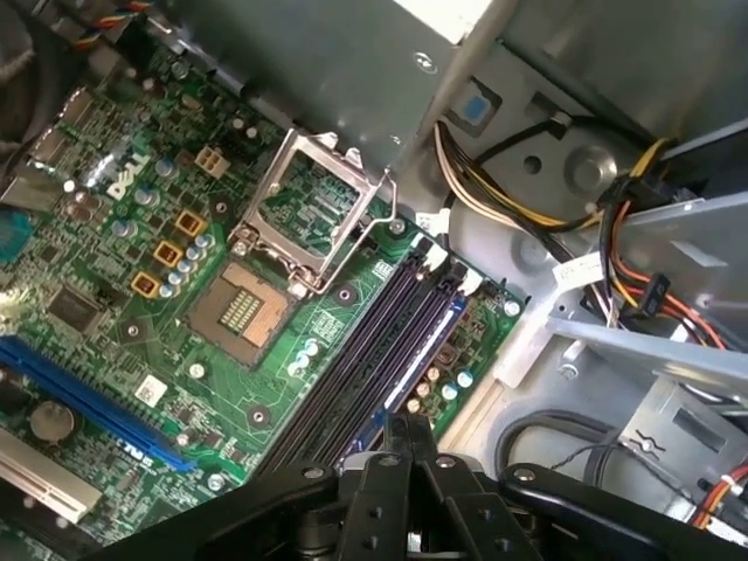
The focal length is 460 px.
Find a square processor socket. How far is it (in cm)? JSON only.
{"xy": [240, 314], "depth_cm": 23.0}
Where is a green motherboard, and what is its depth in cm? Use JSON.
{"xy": [123, 271], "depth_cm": 22.7}
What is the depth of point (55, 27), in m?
0.173
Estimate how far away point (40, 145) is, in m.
0.217
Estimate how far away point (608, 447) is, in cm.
22.6
